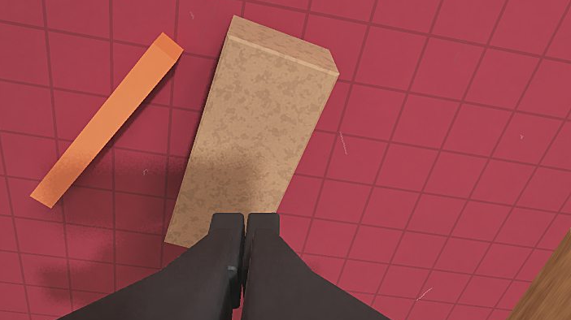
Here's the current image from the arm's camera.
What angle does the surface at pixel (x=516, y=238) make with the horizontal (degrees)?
Approx. 0 deg
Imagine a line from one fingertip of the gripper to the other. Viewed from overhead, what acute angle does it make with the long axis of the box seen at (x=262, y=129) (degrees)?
Approx. 69 deg
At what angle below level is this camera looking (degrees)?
Approx. 58 deg
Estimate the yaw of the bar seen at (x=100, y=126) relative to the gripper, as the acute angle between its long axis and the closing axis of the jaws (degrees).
Approx. 46 deg
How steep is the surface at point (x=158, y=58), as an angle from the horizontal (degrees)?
Approx. 0 deg
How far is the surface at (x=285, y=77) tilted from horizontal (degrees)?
Approx. 0 deg
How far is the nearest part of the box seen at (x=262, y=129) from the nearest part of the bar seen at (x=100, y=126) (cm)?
Approx. 1.3 cm
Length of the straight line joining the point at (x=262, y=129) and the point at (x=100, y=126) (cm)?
Approx. 5.7 cm
